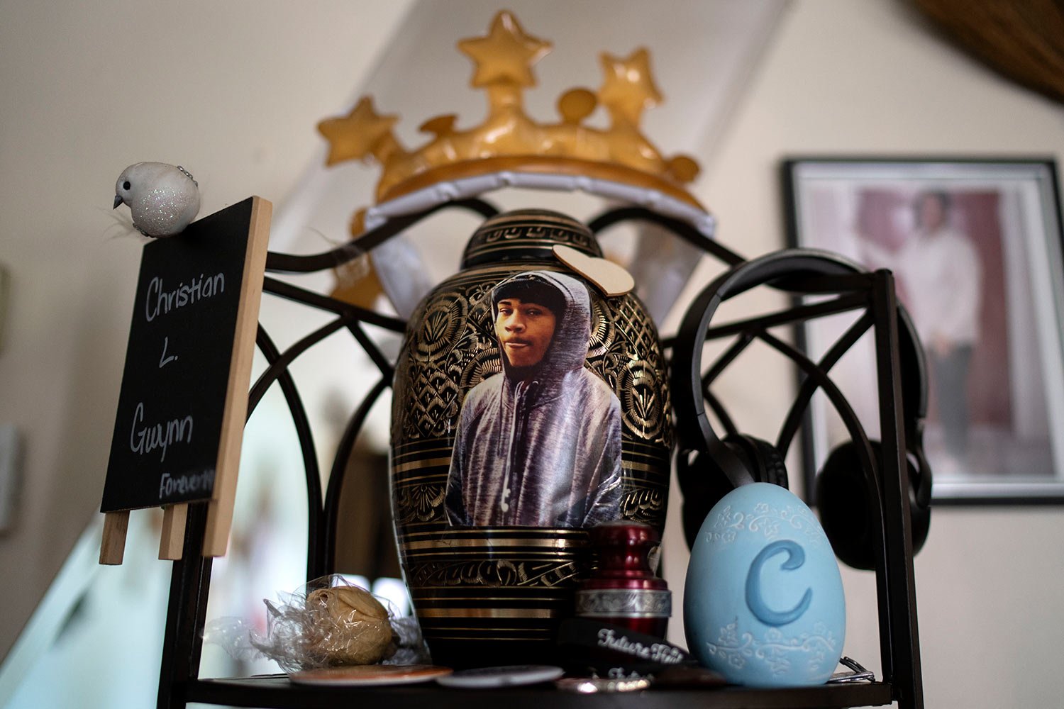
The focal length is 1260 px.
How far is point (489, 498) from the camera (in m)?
0.68
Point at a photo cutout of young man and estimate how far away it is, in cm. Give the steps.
Location: (538, 417)
Edge pixels: (529, 524), (548, 271)
Span in the image = √((548 - 529)² + (524 - 271)²) = 254 px
True span ≈ 13.9 cm
Distance from the camera = focal length × true span / span in the image = 1260 × 13.9 / 254 = 69.0 cm
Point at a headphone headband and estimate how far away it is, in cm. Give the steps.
Location: (791, 281)
Edge pixels: (674, 349), (923, 357)
Span in the image = √((923 - 674)² + (357 - 349)²) = 249 px
True span ≈ 14.6 cm
Distance from the camera = focal length × true span / span in the image = 1260 × 14.6 / 249 = 73.9 cm
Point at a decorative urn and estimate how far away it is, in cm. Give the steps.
Location: (521, 440)
Edge pixels: (482, 663), (559, 214)
Span in the image = √((559 - 482)² + (663 - 214)²) = 456 px
True span ≈ 25.3 cm
Distance from the camera = focal length × true span / span in the image = 1260 × 25.3 / 456 = 69.9 cm
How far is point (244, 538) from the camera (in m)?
0.94
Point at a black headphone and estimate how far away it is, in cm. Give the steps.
Location: (761, 456)
Edge pixels: (697, 297), (914, 551)
Span in the image = √((914 - 697)² + (551 - 297)²) = 334 px
True span ≈ 20.2 cm
Distance from the camera = focal length × true span / span in the image = 1260 × 20.2 / 334 = 76.2 cm
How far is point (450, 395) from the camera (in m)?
0.71
